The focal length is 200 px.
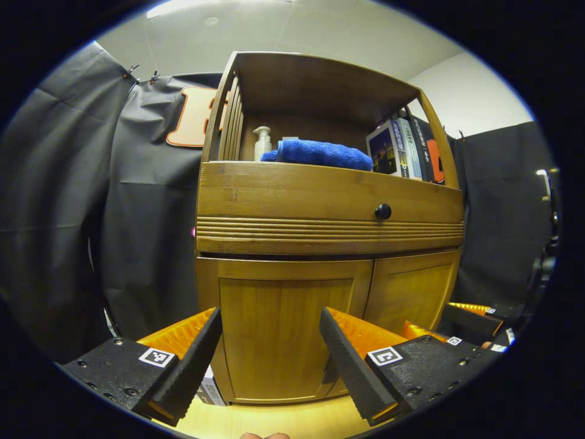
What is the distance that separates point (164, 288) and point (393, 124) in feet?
3.016

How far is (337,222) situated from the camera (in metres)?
0.285

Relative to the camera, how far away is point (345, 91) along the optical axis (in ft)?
1.566

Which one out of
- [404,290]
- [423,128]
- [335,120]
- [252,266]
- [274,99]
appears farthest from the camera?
[335,120]

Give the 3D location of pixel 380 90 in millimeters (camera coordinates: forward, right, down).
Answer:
(438, 293, -456)

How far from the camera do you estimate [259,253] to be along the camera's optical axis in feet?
0.878

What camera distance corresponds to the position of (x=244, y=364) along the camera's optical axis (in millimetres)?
262

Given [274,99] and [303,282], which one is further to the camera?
[274,99]

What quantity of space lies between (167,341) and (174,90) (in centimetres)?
90.6

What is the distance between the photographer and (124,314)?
0.373m

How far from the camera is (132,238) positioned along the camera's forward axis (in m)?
0.432

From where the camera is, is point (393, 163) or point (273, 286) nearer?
point (273, 286)

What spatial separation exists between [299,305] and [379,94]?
27.22 inches

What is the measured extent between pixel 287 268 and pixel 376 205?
0.180 m

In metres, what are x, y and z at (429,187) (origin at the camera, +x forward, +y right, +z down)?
(0.317, 0.279, -0.073)

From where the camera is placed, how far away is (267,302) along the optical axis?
0.878 ft

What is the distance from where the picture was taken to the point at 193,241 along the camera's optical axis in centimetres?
56.5

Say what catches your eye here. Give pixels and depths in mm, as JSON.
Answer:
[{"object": "pump bottle", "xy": [262, 143], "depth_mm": 489}, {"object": "blue towel", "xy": [323, 153], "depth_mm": 306}]
